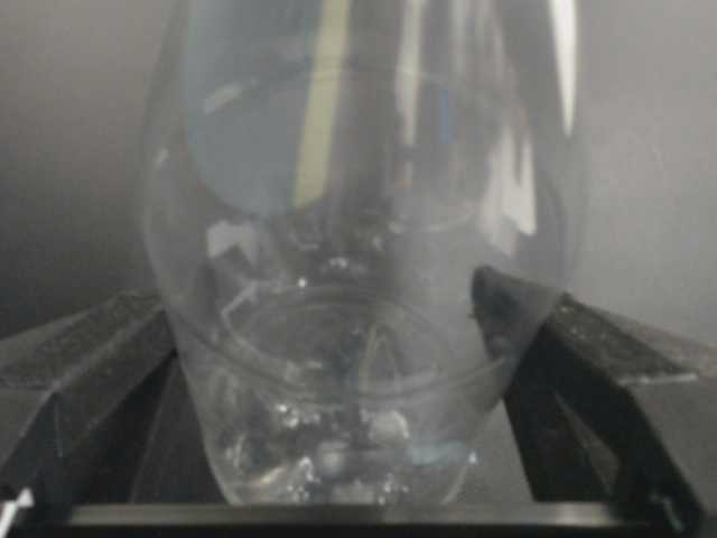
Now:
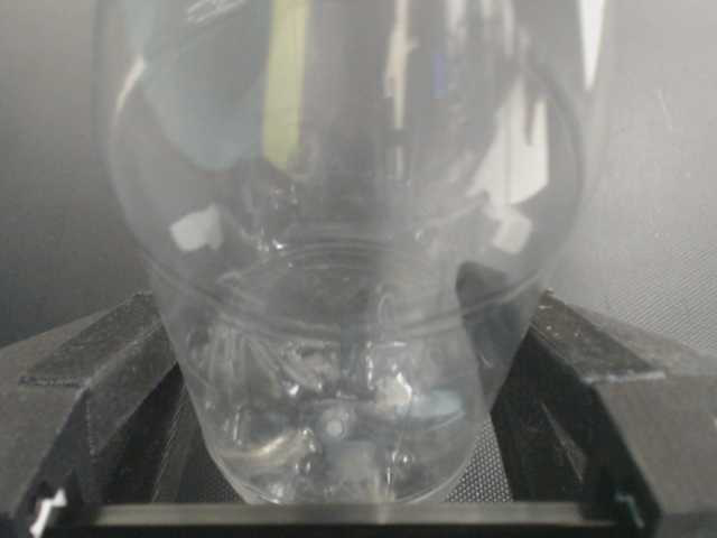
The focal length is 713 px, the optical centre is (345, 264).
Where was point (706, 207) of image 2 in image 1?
out of view
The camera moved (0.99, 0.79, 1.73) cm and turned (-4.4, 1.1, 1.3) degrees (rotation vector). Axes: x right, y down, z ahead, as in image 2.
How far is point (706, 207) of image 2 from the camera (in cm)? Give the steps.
Match in image 1: out of view, so can't triangulate
Depth by eye ≈ 19.8 cm
